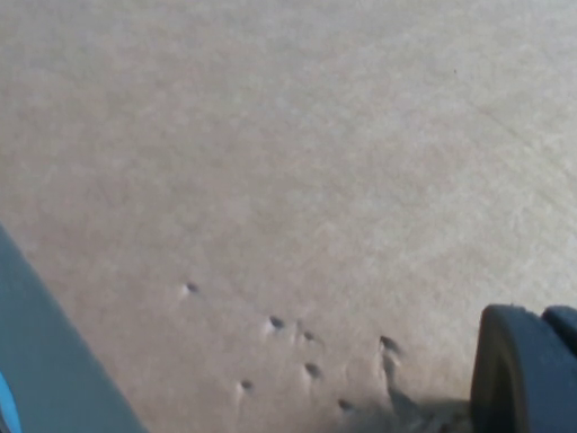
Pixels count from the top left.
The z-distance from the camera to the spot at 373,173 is 157 millimetres.
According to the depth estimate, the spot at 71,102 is 155 millimetres from the camera.
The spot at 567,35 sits 209 millimetres from the camera.
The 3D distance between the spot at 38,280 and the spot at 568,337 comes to 91 millimetres.
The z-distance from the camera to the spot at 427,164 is 162 millimetres.
